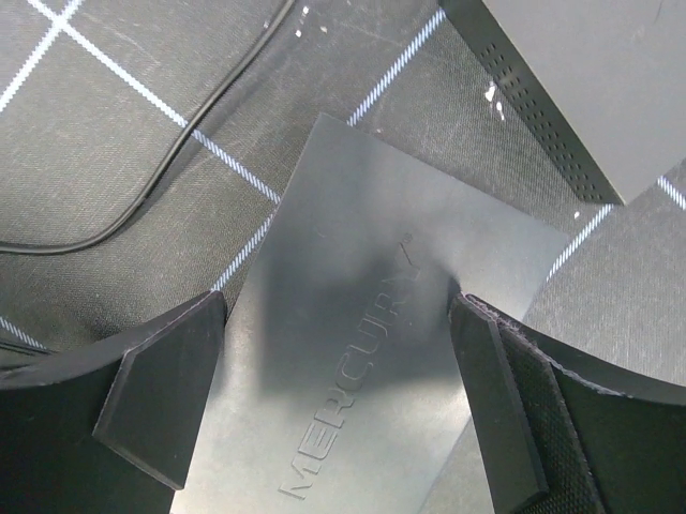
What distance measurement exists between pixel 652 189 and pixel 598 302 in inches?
2.07

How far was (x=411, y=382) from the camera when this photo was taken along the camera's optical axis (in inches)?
6.09

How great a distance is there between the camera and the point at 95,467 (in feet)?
0.245

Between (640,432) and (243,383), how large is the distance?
0.123 m

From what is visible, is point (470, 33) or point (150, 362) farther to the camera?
point (470, 33)

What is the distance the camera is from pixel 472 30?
153mm

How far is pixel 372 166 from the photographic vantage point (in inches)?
5.57

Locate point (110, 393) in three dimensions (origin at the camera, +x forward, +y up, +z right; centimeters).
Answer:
(7.9, -2.6, -4.5)

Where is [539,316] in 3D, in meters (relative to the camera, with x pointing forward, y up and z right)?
(0.181, -0.026, 0.084)

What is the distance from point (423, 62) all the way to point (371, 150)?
50 millimetres

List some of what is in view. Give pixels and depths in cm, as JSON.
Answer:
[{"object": "vented black box", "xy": [579, 96], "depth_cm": 14.3}, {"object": "switch", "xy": [354, 363], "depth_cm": 15.2}]

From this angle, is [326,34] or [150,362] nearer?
[150,362]

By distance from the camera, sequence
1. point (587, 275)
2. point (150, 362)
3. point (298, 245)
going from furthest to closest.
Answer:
point (587, 275), point (298, 245), point (150, 362)

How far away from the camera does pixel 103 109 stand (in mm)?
156

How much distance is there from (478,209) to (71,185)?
0.152 meters

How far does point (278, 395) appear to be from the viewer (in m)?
0.152

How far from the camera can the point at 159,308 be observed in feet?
0.555

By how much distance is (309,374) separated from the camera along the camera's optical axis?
15.1 centimetres
